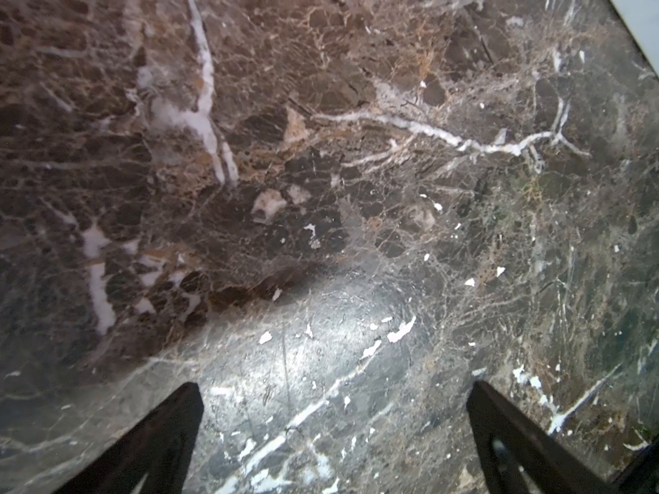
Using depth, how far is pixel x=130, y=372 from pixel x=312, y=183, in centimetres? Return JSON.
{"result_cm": 10.4}
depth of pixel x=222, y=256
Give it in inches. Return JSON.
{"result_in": 4.7}
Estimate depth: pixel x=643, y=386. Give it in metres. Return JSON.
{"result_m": 0.281}
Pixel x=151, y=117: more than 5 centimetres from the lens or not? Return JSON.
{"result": true}
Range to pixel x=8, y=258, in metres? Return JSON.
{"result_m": 0.096}
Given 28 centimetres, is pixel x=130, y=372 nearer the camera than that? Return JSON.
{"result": true}
